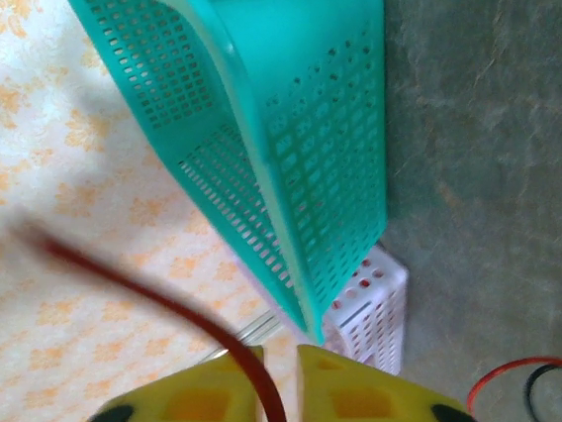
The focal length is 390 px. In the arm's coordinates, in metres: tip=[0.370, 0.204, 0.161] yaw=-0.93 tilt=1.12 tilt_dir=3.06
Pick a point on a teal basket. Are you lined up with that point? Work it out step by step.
Teal basket: at (287, 133)
Spot straight below the gripper: right of the image
Gap right in the image ≈ -0.070 m
Gap up in the image ≈ -0.034 m
Image right, in the arm's axes = (cos(yaw), sin(yaw)) = (cos(-0.93), sin(-0.93)) = (0.598, -0.802)
Image up, in the arm's axes = (-sin(yaw), cos(yaw)) = (0.802, 0.598)
Move = gap right × image right + gap up × image up = -0.070 × (0.598, -0.802) + (-0.034) × (0.802, 0.598) = (-0.069, 0.036) m
Target = tip + move = (0.370, 0.204) + (-0.069, 0.036) = (0.301, 0.240) m
Length of the move = √((-0.069)² + 0.036²) = 0.078 m
Lined up (within 0.02 m)? 0.078 ≥ 0.02, so no
